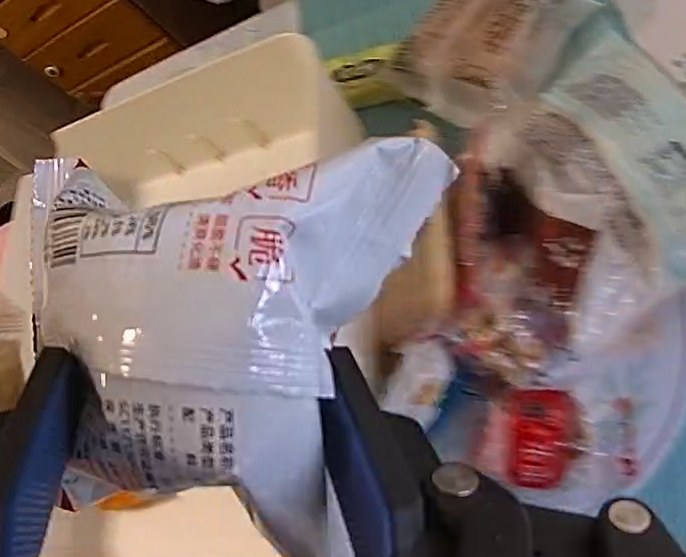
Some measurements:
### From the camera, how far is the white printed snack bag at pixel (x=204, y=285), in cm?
9.1 cm or so.

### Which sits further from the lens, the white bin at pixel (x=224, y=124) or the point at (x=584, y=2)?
That would be the white bin at pixel (x=224, y=124).

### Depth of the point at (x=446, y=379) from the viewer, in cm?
Its depth is about 28.4 cm.

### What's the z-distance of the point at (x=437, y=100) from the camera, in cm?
Approximately 33.4 cm.

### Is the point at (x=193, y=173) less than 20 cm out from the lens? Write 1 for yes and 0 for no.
0

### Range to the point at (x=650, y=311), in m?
Somewhere near 0.280 m.

